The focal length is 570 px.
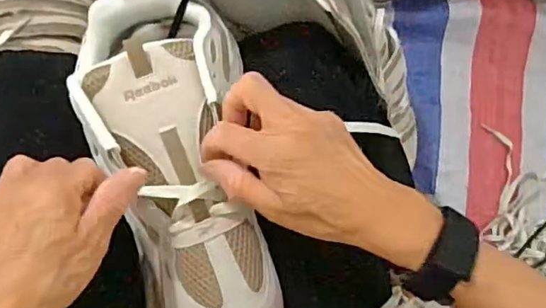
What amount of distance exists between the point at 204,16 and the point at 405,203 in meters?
0.20

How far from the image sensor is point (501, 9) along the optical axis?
2.451 feet

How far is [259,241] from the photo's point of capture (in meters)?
0.39

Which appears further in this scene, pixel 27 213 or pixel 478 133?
pixel 478 133

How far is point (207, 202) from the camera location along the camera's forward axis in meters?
0.37

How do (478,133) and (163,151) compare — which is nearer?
(163,151)

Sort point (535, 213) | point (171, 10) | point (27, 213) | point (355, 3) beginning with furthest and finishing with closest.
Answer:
point (535, 213) > point (355, 3) > point (171, 10) > point (27, 213)

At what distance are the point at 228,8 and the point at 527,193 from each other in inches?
18.59

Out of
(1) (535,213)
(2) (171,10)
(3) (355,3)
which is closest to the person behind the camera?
(2) (171,10)

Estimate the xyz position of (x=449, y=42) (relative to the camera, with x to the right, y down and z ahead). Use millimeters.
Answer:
(237, -150, 760)

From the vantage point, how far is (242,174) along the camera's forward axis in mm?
338

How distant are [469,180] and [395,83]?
20.3 cm

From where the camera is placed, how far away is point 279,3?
0.49 metres

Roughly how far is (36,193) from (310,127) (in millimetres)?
158

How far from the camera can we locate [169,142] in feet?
1.22

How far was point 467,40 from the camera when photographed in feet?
2.48

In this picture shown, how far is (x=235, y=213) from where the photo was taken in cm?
37.7

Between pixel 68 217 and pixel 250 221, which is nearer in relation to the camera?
pixel 68 217

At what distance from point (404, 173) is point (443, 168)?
0.807ft

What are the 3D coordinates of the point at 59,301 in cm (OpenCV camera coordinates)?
(-11.3, 7.8, 30.3)

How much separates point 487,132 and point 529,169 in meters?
0.07

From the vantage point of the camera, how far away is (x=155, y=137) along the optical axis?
1.225ft

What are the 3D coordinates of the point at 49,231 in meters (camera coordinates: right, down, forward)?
(-0.119, 0.042, 0.306)
